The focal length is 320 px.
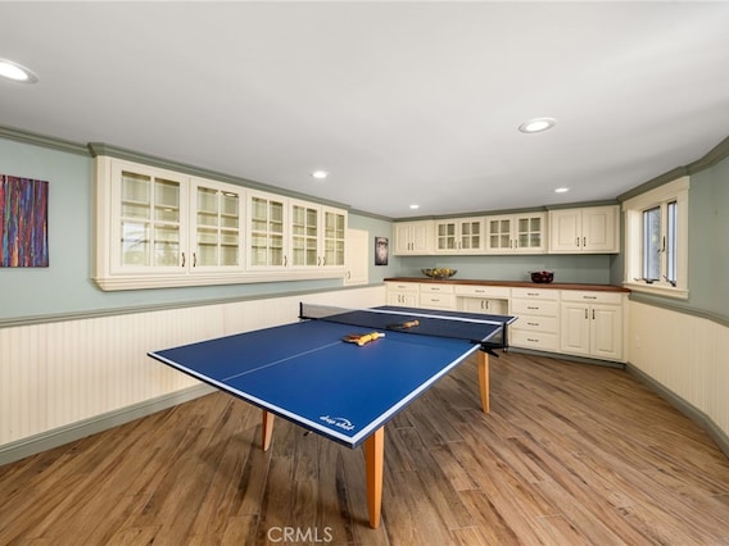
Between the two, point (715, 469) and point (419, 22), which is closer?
point (419, 22)

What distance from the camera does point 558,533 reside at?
1594mm

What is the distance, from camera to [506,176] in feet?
10.7

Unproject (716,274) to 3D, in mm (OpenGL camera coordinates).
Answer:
(2657, -14, -2541)

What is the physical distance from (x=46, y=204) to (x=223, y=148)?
1288mm

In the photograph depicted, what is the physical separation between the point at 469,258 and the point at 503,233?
79 centimetres

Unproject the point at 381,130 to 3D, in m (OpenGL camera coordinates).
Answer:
(0.11, 0.94, -2.07)

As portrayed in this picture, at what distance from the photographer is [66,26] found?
1.12m

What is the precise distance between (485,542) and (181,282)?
2848 mm

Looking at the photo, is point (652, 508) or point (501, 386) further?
point (501, 386)

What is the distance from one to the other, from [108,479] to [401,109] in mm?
2823

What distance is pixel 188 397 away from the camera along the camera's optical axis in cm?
297

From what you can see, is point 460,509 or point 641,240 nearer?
point 460,509

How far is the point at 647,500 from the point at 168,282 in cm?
362

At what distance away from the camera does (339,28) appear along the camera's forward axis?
117 centimetres

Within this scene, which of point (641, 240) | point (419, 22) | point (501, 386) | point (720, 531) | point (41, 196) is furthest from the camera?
point (641, 240)

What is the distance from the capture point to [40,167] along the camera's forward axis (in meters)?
2.12

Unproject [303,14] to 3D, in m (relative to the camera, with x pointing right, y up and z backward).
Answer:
(-0.22, 0.91, -1.10)

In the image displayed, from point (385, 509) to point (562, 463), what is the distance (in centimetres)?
128

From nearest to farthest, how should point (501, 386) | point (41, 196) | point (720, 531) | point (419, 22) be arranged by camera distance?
point (419, 22) < point (720, 531) < point (41, 196) < point (501, 386)

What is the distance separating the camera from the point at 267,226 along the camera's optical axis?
3.61 m

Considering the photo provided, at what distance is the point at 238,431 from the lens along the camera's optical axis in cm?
248

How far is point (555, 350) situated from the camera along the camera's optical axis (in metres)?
4.55
